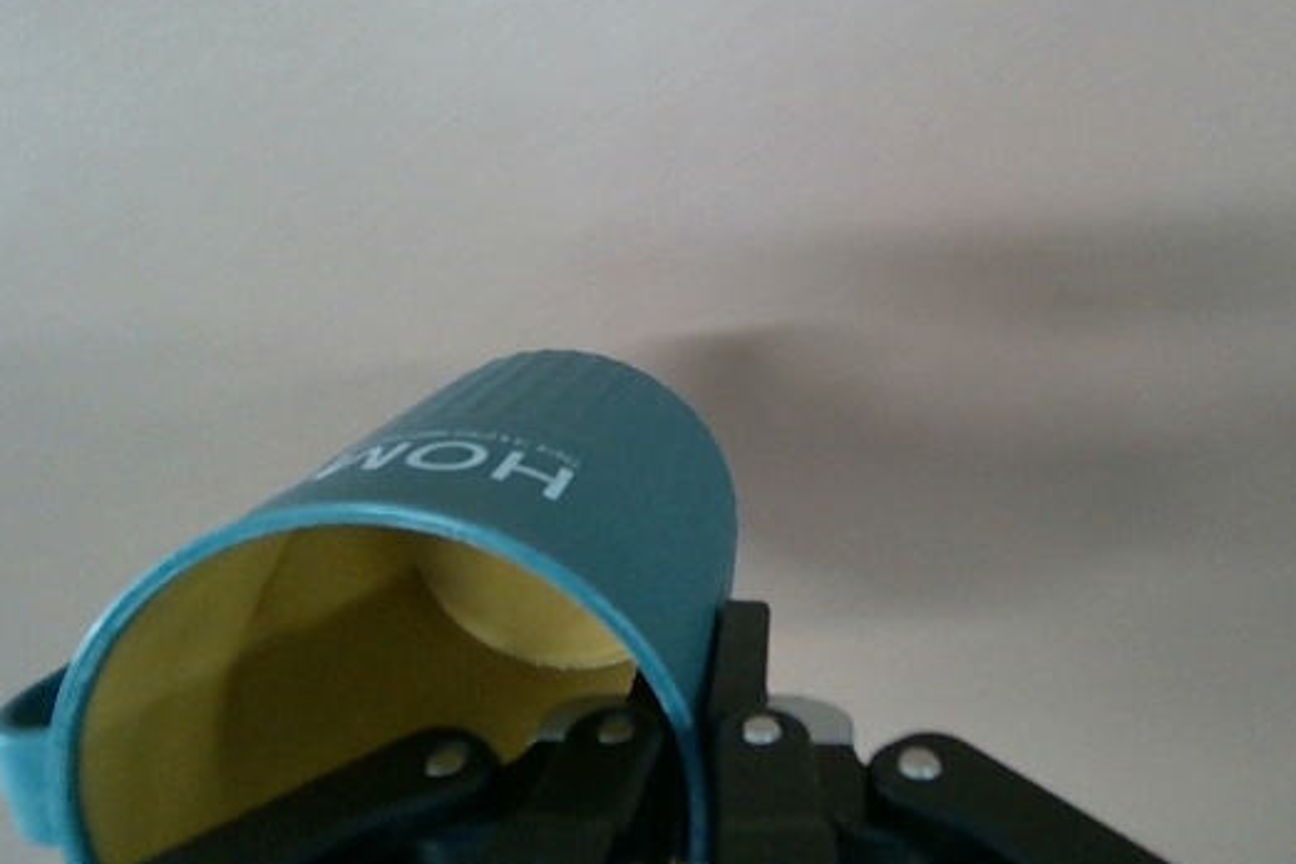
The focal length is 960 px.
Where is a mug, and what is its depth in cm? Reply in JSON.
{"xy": [517, 552], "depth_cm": 11.1}
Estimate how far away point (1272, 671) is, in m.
0.308
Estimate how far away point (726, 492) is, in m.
0.177
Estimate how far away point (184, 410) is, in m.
0.320
